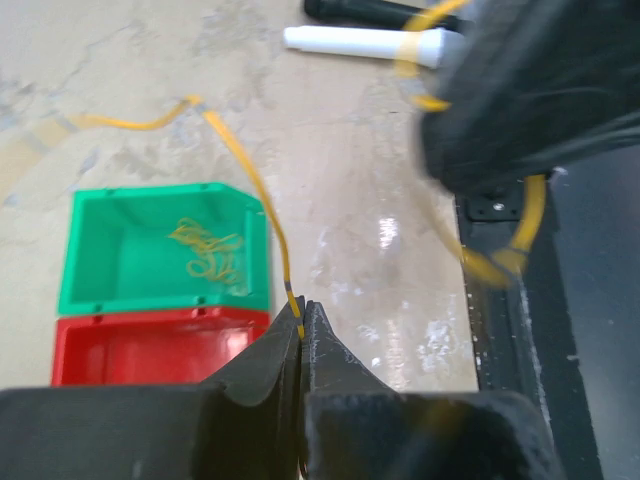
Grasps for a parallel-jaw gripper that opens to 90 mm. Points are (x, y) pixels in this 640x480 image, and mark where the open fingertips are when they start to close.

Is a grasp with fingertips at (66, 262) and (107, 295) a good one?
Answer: No

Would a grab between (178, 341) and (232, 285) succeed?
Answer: No

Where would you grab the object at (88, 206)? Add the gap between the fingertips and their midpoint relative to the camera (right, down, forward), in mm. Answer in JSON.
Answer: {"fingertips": [[151, 345], [167, 286]], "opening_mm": 55, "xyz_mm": [-158, 68, 366]}

